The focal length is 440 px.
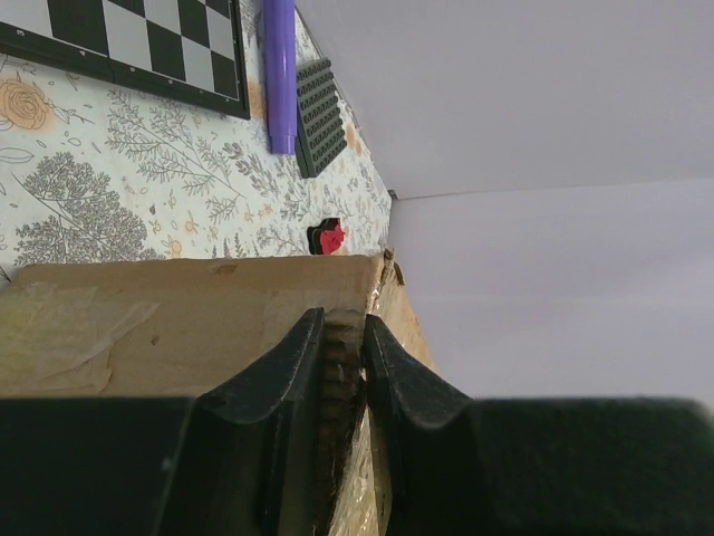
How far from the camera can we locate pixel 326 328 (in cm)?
14.6

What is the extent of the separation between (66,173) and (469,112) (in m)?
0.642

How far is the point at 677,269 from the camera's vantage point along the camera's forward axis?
75.4cm

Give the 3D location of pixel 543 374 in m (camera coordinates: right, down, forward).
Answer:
(0.344, 0.180, 0.765)

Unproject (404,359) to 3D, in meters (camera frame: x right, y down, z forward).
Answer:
(0.013, 0.020, 0.102)

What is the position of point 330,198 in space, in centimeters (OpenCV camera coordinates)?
(-2.6, -11.0, 65.3)

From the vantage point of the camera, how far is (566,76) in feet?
2.126

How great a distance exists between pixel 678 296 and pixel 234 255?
74.4cm

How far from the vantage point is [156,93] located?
12.42 inches

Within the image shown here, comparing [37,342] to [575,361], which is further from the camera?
[575,361]

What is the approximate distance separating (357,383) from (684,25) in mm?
691

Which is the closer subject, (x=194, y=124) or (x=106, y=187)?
(x=106, y=187)

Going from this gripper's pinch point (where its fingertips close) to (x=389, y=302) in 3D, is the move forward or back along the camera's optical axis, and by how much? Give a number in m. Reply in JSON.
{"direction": "forward", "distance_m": 0.021}

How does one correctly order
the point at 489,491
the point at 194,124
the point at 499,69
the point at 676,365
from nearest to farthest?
the point at 489,491
the point at 194,124
the point at 499,69
the point at 676,365

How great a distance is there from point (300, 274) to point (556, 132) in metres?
0.743

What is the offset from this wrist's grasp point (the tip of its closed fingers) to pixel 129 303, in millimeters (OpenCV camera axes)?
(-92, -5, 38)

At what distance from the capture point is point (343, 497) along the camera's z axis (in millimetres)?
122

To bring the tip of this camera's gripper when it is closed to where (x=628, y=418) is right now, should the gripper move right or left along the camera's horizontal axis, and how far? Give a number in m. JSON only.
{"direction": "right", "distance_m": 0.023}

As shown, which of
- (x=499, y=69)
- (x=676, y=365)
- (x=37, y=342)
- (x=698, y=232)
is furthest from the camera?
(x=698, y=232)

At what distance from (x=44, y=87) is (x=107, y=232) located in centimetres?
9.4

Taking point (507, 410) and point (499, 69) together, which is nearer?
point (507, 410)

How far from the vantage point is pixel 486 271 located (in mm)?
874

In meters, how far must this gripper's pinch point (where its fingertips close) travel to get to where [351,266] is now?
0.023

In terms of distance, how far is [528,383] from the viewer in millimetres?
769

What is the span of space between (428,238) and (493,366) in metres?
0.302

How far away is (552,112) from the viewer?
717 millimetres

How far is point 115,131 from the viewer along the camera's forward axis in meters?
0.305
